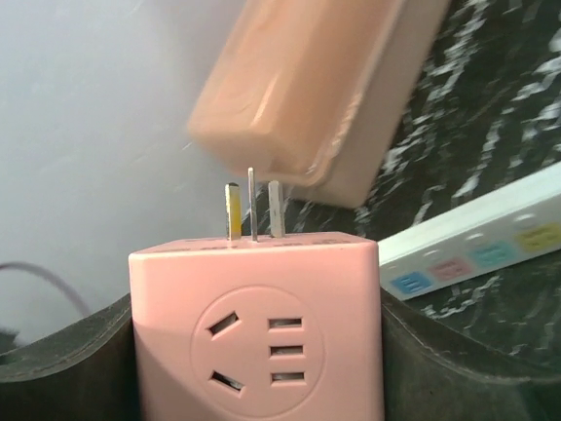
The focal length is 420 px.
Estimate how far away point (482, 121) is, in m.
0.494
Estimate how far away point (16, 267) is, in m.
0.676
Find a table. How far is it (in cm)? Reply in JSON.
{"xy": [514, 97], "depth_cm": 47.5}
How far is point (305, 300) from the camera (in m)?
0.096
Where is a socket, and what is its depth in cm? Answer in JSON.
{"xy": [524, 220], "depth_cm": 34.7}
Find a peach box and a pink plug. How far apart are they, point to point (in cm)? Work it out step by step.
Peach box: at (319, 79), depth ≈ 48.1 cm
Pink plug: at (257, 352), depth ≈ 9.6 cm
Gap across the image ≈ 20.8 cm
Depth gap = 48.1 - 9.6 = 38.5 cm
Distance = √(gap across the image² + depth gap²) = √(20.8² + 38.5²) = 43.8 cm
